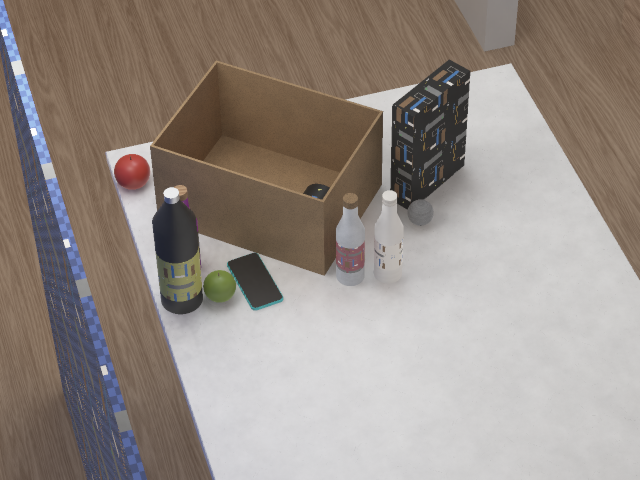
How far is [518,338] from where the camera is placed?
3.628 m

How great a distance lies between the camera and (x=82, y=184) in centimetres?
509.4

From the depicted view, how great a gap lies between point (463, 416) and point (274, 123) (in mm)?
849

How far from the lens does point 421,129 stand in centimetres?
373.3

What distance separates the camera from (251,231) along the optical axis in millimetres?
3759

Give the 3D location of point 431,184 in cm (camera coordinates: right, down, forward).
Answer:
(24.4, -12.2, 389.6)

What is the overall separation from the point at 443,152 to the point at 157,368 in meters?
1.150

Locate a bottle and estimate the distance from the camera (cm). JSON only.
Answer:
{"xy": [350, 244], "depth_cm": 364.0}

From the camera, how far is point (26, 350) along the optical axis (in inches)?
183.79

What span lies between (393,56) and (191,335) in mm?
2034

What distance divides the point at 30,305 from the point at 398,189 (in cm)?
134.7

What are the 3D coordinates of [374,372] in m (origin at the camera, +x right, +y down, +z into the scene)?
(0.109, 0.266, 3.570)

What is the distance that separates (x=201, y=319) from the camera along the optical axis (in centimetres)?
367.3

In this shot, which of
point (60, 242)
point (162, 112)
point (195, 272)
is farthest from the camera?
point (162, 112)

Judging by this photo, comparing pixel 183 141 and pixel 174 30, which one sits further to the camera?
pixel 174 30

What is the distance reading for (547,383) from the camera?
139.60 inches

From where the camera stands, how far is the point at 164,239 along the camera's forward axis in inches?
138.82

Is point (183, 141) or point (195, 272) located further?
point (183, 141)
